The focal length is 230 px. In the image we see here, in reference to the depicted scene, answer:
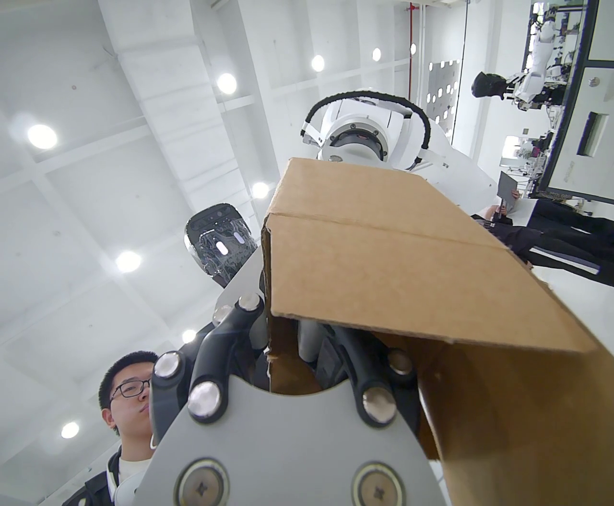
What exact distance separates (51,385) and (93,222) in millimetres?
2250

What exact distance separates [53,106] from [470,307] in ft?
11.940

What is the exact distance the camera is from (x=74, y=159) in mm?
2399

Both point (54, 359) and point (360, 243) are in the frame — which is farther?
point (54, 359)

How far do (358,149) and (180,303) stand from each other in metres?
4.033

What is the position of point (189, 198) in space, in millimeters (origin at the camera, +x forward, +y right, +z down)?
(3224, -1456, -663)

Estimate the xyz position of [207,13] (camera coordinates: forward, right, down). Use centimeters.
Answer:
(325.8, -127.7, -353.4)

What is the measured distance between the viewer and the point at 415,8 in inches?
194.73

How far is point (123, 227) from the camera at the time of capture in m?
2.879

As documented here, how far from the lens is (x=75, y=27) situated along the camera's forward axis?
2.127 meters

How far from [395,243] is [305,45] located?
5.445 metres

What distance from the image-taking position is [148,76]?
2618mm

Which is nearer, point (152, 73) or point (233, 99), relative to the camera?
point (152, 73)

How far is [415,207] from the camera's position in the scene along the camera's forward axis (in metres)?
0.105

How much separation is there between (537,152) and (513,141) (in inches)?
21.15

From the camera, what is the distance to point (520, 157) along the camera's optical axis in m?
4.756

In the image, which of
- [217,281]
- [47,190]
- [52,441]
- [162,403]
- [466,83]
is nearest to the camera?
[162,403]

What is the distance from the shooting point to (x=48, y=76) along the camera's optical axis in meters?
2.124

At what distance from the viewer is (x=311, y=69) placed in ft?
13.996

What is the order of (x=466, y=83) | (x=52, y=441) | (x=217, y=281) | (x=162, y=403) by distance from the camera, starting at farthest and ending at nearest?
(x=466, y=83)
(x=52, y=441)
(x=217, y=281)
(x=162, y=403)

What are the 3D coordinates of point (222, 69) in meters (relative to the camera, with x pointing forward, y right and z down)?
(3.573, -1.130, -2.827)

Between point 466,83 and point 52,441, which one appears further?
point 466,83

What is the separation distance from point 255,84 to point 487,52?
537.1cm
